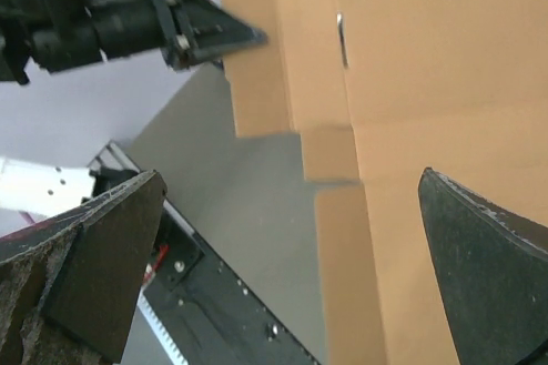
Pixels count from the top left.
Q: How far ahead of your fingertips is the cardboard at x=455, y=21, counting only the way the gripper faces?
[a] 27 cm
[b] 54 cm
A: [a] 27 cm
Q: How much lateral travel brings the tool tip in line with the cardboard?
[a] 16 cm left
[b] 16 cm right
A: [b] 16 cm right
